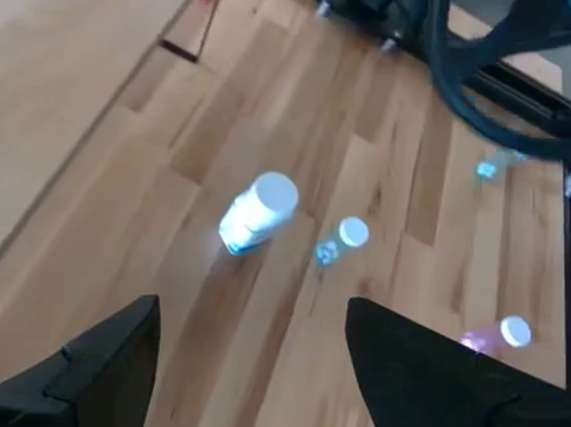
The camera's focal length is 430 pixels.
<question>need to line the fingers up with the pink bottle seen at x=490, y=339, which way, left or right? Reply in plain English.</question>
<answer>To bring the tool in line with the pink bottle seen at x=490, y=339, nudge it right.</answer>
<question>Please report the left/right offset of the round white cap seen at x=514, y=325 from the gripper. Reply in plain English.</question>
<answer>The left/right gap between the gripper fingers and the round white cap seen at x=514, y=325 measures 258 mm right.</answer>
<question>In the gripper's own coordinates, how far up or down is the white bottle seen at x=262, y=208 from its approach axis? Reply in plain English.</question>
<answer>In the gripper frame, the vertical correction needed to align with the white bottle seen at x=262, y=208 is 36 mm down.</answer>
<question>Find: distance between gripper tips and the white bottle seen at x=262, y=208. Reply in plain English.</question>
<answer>The gap from the gripper tips to the white bottle seen at x=262, y=208 is around 240 mm.</answer>
